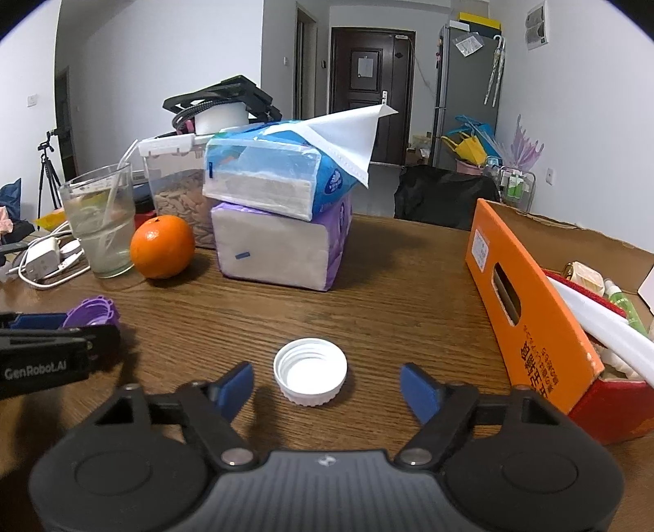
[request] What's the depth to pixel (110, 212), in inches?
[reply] Its depth is about 8.9 inches.
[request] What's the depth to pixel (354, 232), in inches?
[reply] Its depth is about 13.3 inches.
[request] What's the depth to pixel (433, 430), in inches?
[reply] Its depth is about 2.6 inches.
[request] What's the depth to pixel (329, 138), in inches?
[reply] Its depth is about 9.0 inches.
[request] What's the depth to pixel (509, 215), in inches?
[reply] Its depth is about 10.1 inches.
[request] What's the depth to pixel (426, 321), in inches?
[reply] Its depth is about 8.5 inches.
